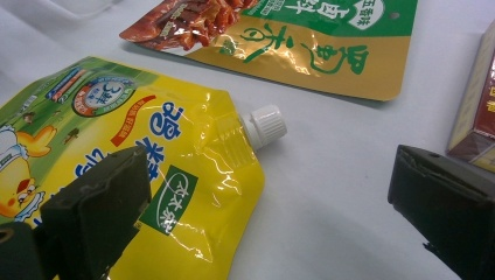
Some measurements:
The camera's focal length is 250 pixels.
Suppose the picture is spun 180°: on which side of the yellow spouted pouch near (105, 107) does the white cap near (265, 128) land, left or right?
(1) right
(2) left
(2)
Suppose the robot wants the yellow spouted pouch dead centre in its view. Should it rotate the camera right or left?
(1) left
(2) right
(1)
